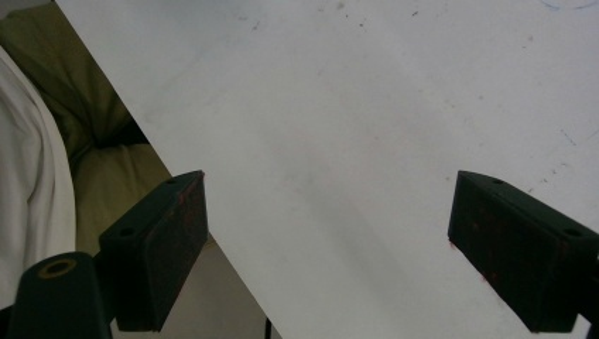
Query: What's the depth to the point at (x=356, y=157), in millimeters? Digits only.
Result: 210
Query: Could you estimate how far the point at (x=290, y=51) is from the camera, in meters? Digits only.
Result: 0.222
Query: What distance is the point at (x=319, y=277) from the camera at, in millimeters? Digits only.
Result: 207
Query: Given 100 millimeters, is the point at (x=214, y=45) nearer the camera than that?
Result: no
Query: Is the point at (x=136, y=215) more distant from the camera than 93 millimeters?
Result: no
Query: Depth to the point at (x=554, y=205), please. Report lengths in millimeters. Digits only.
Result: 197
